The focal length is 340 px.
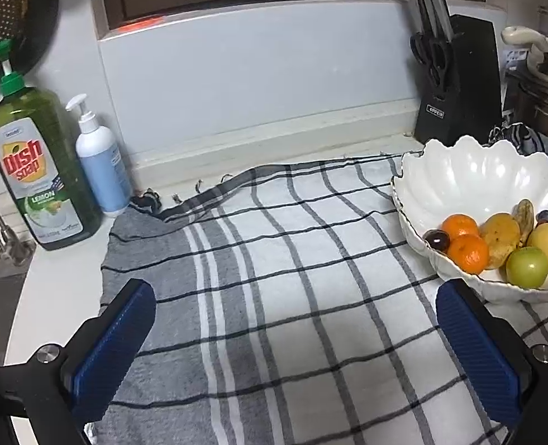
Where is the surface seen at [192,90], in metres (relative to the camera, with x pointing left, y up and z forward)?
(0.124, 0.194, 0.474)

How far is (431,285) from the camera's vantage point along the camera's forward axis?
0.334 metres

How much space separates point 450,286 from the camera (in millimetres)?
100

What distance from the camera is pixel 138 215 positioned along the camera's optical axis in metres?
0.451

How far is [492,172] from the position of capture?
1.365 feet

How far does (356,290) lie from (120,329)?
292 mm

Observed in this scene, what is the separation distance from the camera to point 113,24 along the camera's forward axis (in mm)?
430

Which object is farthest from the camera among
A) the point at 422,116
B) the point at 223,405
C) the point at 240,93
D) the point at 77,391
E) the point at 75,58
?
the point at 422,116

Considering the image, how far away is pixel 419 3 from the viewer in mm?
409

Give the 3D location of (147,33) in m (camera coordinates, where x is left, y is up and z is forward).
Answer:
(0.181, 0.256, 0.403)

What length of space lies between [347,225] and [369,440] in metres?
0.263

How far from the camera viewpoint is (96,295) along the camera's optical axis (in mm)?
372

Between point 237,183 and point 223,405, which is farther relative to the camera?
point 237,183

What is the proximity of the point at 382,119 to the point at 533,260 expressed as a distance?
1.265ft

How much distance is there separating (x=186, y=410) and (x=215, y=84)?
0.429 meters

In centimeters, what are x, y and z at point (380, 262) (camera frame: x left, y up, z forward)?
(-11.8, -4.7, 37.0)

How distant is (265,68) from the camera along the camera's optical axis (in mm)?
483

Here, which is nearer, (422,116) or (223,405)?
(223,405)

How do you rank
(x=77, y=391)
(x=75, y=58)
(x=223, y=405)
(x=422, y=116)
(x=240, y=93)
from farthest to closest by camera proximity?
(x=422, y=116) → (x=240, y=93) → (x=75, y=58) → (x=223, y=405) → (x=77, y=391)

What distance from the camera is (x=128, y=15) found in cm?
42.8

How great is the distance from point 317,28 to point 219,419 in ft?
1.696

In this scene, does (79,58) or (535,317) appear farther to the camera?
(79,58)

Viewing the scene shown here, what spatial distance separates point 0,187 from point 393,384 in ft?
2.115
